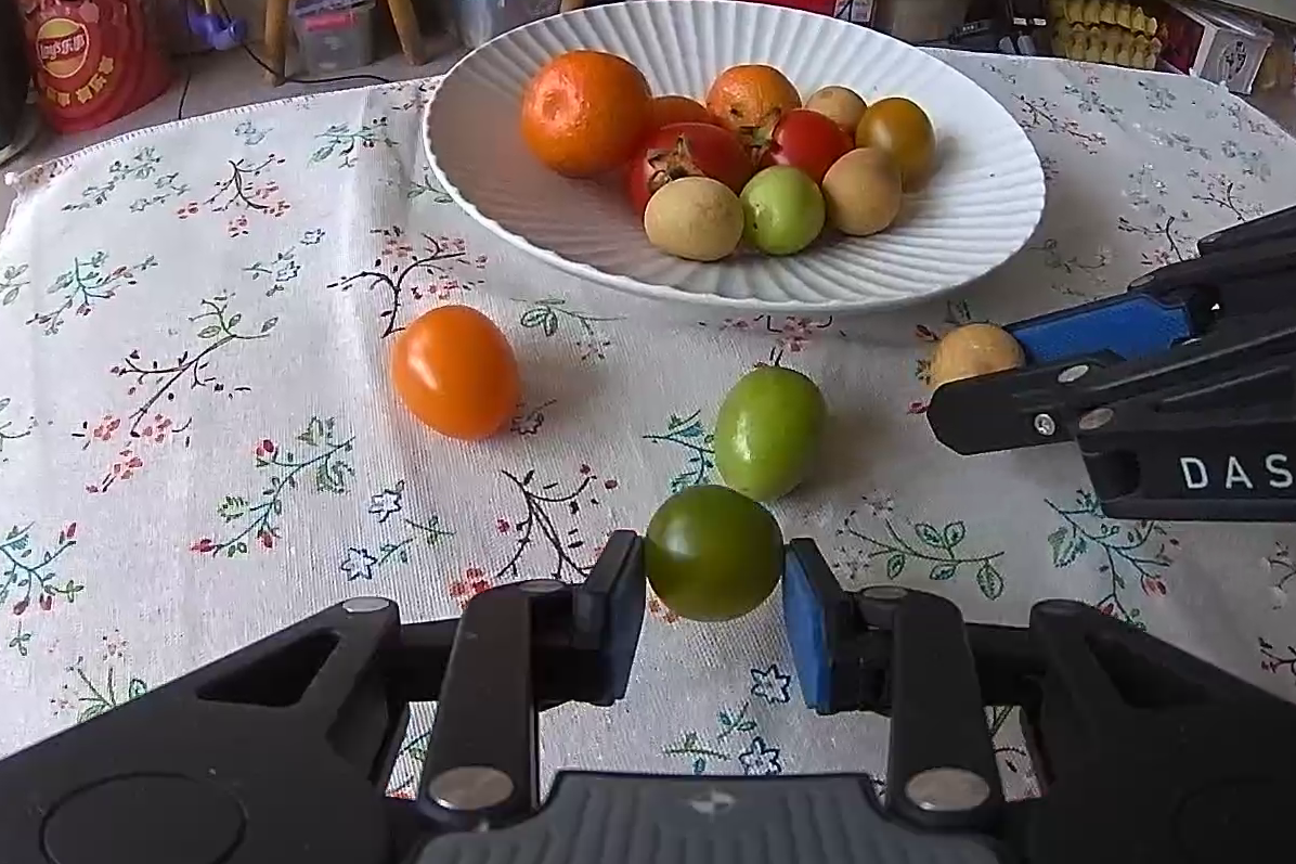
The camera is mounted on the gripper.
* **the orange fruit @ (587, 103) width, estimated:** 4.1 cm.
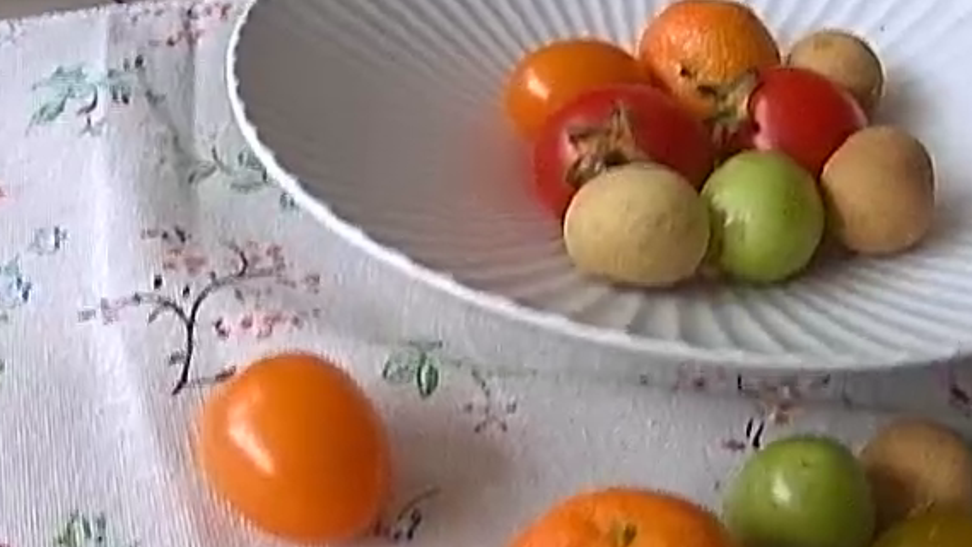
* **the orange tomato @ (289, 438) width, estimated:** 3.4 cm.
